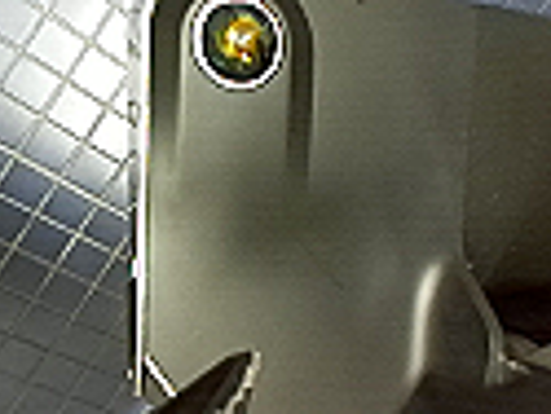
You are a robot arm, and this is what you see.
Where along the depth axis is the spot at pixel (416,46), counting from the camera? I'd say 27.3cm.
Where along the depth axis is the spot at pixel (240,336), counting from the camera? I'd say 25.3cm.
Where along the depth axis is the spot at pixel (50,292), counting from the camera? I'd say 51.4cm.
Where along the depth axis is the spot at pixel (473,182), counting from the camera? I'd say 32.1cm.
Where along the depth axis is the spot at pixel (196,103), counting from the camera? I'd say 23.5cm.
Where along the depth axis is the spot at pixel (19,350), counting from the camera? I'd say 52.0cm.
